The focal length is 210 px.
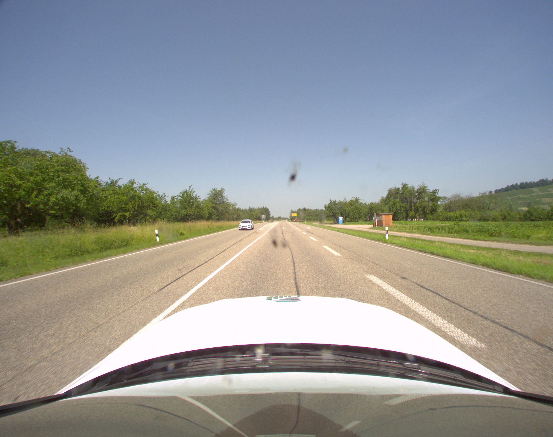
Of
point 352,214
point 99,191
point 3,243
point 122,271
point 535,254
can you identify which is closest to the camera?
point 122,271

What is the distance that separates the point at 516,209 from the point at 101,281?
78.5m

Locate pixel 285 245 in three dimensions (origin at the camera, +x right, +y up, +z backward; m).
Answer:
(0.28, -1.58, -11.89)

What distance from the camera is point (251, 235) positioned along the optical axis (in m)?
20.2

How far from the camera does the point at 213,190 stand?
193ft

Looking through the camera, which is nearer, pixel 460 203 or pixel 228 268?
pixel 228 268

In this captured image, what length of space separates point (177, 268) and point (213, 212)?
175ft

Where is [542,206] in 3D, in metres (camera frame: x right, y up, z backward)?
(59.16, 2.49, -46.73)

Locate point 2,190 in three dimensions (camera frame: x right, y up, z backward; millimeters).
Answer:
(-16961, 1648, -12634)

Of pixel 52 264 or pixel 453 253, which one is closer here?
pixel 52 264

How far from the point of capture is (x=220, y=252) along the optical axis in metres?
9.57

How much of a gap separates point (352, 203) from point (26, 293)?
6928 cm

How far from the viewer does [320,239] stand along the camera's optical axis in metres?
15.1

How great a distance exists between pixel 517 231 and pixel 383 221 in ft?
73.2

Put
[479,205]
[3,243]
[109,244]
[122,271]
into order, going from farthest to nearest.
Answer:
[479,205]
[109,244]
[3,243]
[122,271]

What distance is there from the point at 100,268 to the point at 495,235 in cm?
2425

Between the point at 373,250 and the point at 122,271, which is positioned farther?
the point at 373,250

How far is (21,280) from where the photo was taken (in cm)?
541

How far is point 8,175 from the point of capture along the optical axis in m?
14.1

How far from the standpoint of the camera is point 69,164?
15.8m

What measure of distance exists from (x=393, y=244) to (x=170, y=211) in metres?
40.9

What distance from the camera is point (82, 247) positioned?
982 centimetres

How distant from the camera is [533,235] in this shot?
45.0 feet
